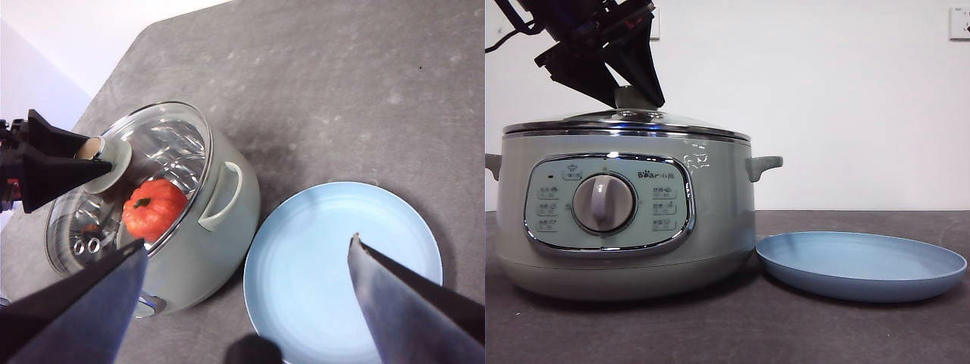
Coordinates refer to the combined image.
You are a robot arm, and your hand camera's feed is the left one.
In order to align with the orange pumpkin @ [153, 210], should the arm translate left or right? The answer is left.
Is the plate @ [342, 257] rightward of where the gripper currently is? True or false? true
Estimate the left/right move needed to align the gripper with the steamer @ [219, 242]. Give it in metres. My estimate is 0.030 metres to the left.
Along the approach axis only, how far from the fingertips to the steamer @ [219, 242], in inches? Looks like 7.9 inches.
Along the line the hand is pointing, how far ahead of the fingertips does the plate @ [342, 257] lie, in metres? About 0.201 metres.
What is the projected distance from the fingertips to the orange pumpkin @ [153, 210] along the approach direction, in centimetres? Something like 24.9 centimetres.
